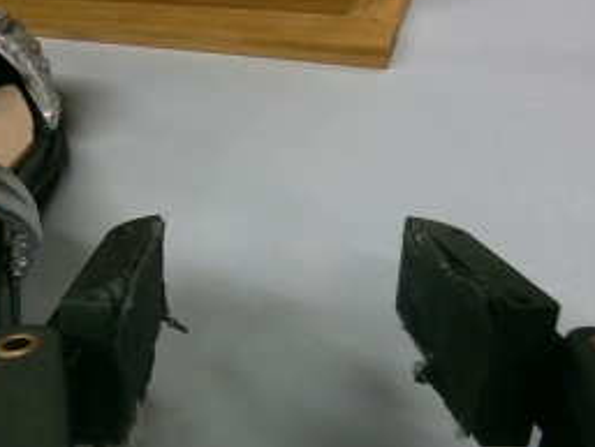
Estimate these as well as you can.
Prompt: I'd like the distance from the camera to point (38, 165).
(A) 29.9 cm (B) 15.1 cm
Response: (B) 15.1 cm

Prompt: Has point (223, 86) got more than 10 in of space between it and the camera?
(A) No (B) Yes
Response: (A) No

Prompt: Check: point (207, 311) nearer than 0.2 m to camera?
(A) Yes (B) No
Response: (A) Yes

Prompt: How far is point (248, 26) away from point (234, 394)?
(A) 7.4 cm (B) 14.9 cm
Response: (B) 14.9 cm

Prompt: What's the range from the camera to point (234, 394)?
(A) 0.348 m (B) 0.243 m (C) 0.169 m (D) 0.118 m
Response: (D) 0.118 m

